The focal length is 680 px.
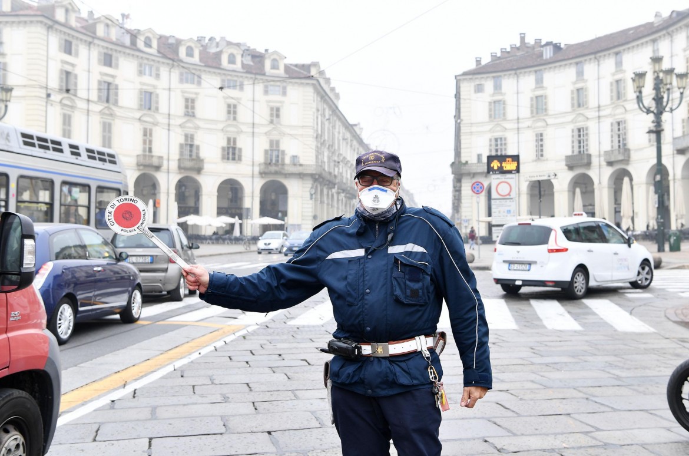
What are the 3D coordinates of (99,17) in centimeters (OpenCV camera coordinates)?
(-1874, -1608, 5216)

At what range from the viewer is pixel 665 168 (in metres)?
46.6

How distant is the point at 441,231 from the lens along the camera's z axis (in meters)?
2.86

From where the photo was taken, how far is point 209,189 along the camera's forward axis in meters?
57.6

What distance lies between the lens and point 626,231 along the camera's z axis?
40.0 meters

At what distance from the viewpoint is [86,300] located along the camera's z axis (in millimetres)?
8906

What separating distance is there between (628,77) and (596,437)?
52.3 metres

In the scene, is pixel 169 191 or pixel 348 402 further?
pixel 169 191

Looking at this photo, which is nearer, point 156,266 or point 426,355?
point 426,355

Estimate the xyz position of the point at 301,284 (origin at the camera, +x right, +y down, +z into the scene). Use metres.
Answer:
(-0.20, 0.26, 3.08)

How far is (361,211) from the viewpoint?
2.87 metres

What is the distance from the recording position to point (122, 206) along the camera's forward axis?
2797 mm

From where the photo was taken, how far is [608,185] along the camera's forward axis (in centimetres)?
5241

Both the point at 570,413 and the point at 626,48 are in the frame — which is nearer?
the point at 570,413

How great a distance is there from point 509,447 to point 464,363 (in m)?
1.71

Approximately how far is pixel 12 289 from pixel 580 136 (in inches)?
2216

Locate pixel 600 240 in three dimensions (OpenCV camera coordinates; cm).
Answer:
(516, 26, 1374)

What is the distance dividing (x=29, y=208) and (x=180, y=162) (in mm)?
43642

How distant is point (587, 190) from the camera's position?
58.6 meters

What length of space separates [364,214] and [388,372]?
25.7 inches

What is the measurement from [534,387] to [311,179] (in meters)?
55.7

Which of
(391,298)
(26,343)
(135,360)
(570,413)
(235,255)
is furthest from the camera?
(235,255)

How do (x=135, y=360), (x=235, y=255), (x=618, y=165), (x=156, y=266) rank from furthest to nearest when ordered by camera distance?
(x=618, y=165) → (x=235, y=255) → (x=156, y=266) → (x=135, y=360)
